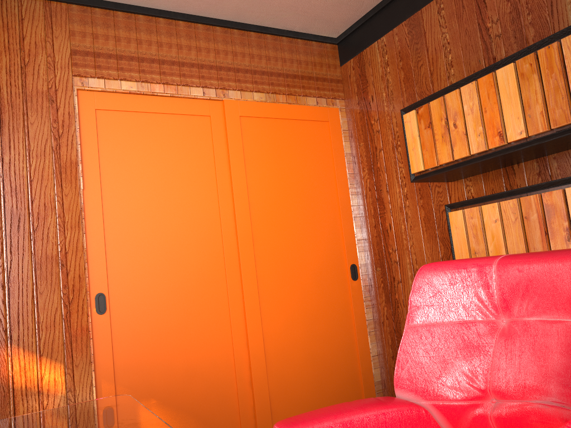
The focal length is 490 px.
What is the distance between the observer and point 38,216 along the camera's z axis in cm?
244

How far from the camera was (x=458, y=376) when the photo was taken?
1188mm

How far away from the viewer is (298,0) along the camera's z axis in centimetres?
297

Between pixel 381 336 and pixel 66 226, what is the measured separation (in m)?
2.04

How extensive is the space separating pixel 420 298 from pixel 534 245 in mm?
922

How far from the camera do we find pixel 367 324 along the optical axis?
3307 millimetres

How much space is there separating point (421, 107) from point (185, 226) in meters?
1.44

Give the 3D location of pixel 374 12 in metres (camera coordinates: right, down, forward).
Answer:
(0.57, -1.28, 3.15)

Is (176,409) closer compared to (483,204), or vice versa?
(483,204)

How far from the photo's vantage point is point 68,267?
97.0 inches

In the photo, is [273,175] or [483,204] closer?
[483,204]

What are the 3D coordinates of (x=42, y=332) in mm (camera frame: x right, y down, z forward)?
(-1161, 567, 2365)

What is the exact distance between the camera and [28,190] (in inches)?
95.8

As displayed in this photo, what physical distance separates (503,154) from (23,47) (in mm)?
2375

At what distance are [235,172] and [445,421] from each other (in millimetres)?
2084

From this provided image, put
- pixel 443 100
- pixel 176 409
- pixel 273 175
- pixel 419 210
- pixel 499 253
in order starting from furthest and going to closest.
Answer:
1. pixel 273 175
2. pixel 419 210
3. pixel 176 409
4. pixel 443 100
5. pixel 499 253

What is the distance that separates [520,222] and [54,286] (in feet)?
7.03

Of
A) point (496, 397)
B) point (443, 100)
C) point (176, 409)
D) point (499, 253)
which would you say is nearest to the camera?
point (496, 397)

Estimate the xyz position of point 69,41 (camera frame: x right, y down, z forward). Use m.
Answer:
(-1.15, -0.92, 2.64)

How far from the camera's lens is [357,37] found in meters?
3.34

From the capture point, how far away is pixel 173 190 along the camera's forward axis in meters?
2.84

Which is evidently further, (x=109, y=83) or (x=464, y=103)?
(x=109, y=83)

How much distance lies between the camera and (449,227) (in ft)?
7.67
